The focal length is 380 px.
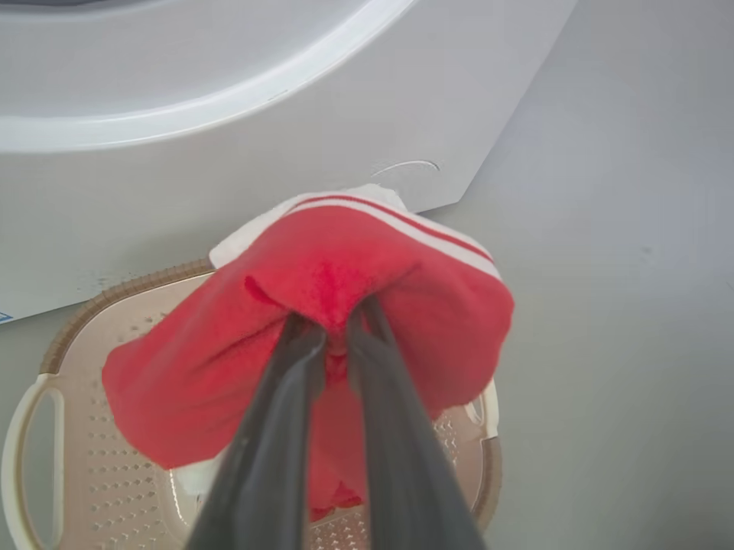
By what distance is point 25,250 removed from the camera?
0.289 metres

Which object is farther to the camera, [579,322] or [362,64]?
[579,322]

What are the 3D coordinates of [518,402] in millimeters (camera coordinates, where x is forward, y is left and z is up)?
(429, -167, -142)

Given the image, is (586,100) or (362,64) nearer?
(362,64)

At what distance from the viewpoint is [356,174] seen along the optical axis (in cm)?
35.7

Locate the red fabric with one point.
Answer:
[316,283]

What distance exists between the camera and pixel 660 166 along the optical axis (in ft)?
1.989

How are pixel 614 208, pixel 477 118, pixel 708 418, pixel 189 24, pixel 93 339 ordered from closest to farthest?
pixel 189 24 → pixel 93 339 → pixel 477 118 → pixel 708 418 → pixel 614 208

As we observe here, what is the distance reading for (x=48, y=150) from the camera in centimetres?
21.9

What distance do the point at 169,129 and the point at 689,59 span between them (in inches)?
39.06

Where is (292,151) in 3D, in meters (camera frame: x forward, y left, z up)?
(0.298, 0.060, 0.100)

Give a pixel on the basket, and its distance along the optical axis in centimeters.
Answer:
(86, 459), 26.9 centimeters

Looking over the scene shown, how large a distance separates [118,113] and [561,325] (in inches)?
19.55

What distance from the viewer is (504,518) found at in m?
0.380

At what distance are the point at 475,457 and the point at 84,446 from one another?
0.951 feet

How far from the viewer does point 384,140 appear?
32.7 cm

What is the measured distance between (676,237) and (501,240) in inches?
10.24

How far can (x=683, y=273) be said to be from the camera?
0.522 meters

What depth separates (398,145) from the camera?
0.340 meters
